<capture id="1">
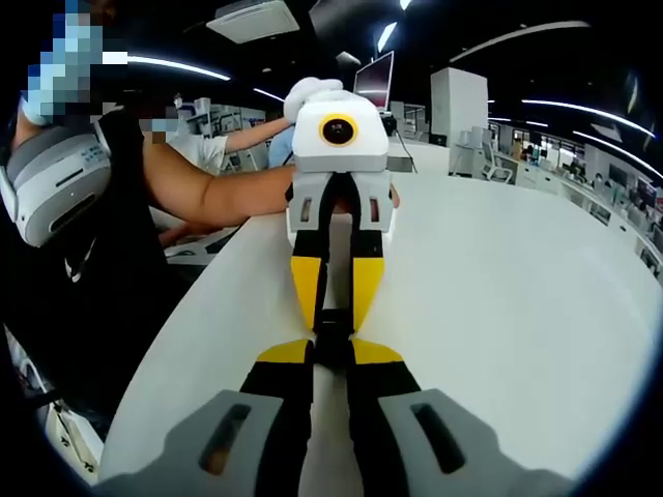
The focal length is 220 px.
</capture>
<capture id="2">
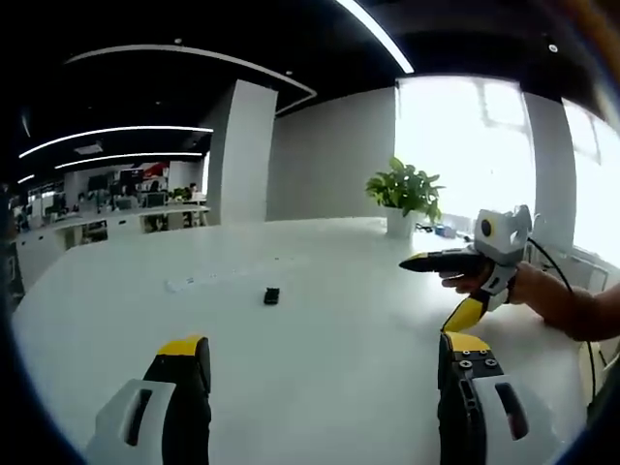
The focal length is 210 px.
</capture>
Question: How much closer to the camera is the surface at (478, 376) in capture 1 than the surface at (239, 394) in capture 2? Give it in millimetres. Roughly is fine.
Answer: 31 mm

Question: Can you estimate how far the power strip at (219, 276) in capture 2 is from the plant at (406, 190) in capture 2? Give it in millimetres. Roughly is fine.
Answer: approx. 773 mm

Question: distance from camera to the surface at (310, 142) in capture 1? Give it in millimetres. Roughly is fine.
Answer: approx. 159 mm

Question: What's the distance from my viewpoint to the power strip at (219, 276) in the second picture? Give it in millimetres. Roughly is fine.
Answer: approx. 345 mm

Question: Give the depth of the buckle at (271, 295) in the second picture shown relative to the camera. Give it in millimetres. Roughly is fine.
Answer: approx. 290 mm

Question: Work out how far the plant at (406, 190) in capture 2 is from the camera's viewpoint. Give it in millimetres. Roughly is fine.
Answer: approx. 798 mm

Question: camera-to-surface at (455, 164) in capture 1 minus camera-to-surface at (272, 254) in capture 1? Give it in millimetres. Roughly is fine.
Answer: approx. 3573 mm

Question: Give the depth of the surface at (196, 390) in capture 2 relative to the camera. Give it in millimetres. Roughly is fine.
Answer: approx. 57 mm

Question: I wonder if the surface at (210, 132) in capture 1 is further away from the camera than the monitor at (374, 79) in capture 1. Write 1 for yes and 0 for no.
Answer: 1

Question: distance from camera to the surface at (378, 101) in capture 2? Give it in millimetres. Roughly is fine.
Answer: approx. 2188 mm

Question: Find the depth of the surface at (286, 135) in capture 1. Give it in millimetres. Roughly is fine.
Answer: approx. 1411 mm

